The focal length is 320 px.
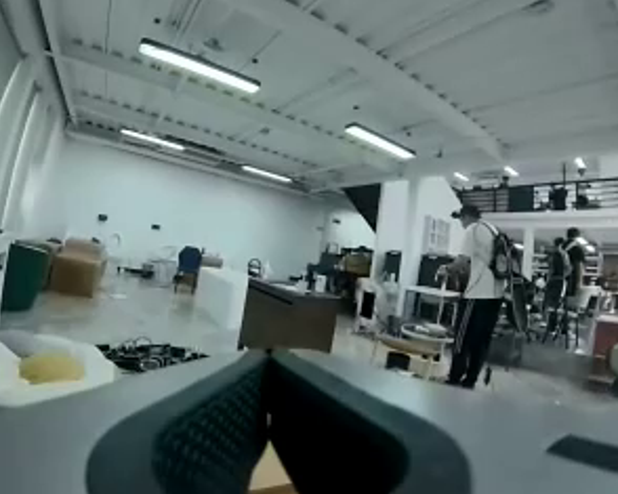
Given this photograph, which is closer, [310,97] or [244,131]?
[310,97]

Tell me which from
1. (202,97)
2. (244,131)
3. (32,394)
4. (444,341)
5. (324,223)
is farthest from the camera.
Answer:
(324,223)

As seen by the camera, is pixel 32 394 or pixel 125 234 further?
pixel 125 234

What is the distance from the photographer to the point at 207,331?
348.1cm

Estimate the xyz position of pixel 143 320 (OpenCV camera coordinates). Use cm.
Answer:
(-180.4, 87.1, 324.7)

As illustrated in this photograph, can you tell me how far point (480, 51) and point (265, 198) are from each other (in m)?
4.126

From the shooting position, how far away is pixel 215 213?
5.287 metres

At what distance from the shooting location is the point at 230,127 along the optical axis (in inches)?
180.27

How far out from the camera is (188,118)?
4.426 m

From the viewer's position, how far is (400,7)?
187.9 cm

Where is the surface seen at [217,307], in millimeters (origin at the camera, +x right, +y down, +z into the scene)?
(-1174, 819, 4036)

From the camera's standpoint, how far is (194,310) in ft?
14.009

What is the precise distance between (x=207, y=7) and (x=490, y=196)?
5525 mm

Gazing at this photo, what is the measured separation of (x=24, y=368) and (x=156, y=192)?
412.6cm

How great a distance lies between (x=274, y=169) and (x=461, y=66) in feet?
11.502

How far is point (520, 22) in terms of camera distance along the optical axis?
5.792ft

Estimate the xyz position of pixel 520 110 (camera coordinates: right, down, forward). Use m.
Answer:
(2.365, -1.400, 2.995)

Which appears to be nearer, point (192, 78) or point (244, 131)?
point (192, 78)

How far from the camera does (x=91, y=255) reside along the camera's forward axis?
11.803 feet

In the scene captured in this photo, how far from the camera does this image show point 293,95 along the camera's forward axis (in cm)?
347.2

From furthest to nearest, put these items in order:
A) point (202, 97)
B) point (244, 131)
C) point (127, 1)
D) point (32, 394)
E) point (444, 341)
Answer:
point (244, 131)
point (202, 97)
point (444, 341)
point (127, 1)
point (32, 394)

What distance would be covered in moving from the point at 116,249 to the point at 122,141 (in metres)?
1.813

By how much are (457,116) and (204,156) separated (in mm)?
3946
